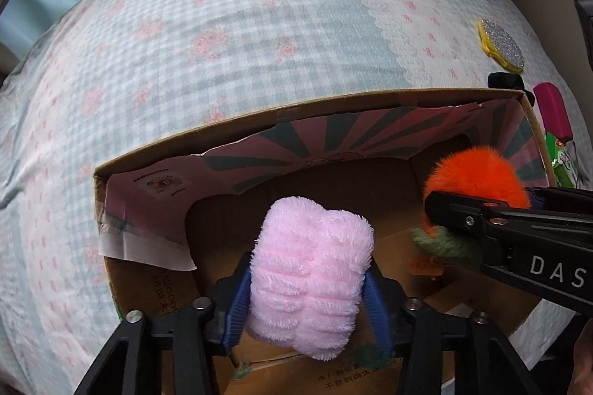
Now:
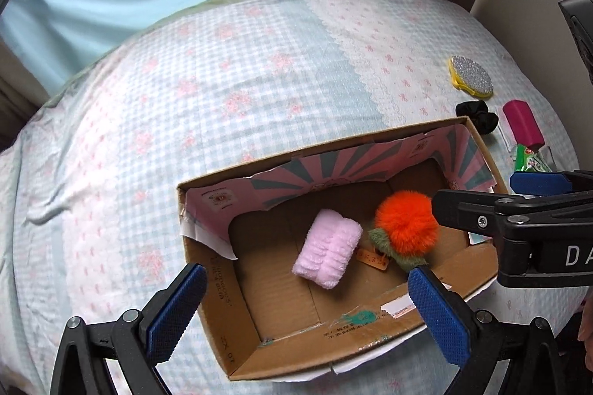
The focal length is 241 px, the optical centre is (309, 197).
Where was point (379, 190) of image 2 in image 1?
[399, 171]
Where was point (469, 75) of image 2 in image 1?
[501, 43]
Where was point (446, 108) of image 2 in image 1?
[477, 75]
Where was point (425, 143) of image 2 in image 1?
[470, 116]
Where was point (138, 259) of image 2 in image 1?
[86, 254]
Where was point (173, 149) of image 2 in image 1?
[123, 107]
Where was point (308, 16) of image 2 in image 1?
out of view
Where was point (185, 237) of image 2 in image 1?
[106, 258]
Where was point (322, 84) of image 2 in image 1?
[326, 23]
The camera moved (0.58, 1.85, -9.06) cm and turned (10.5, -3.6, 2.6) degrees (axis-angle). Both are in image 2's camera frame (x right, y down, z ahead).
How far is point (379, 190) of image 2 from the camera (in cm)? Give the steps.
Same point in image 1: (399, 171)
Lens distortion: small
Without the rotation = (399, 171) rotated by (-10.5, 3.6, -2.6) degrees = (416, 211)
Disparity in x = 416 - 379 = 37 px
Pixels from centre = 416 - 309 = 107 px
Depth = (focal length * move right - pixels from centre * move ahead) / disparity = (241 * 0.58 - 107 * (-9.06)) / 37 = (139.78 - (-969.42)) / 37 = 1109.2 / 37 = 30.0 cm
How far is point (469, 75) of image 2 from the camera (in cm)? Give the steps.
Same point in image 1: (501, 43)
Lens distortion: too large to triangulate
Depth ≈ 34.6 cm
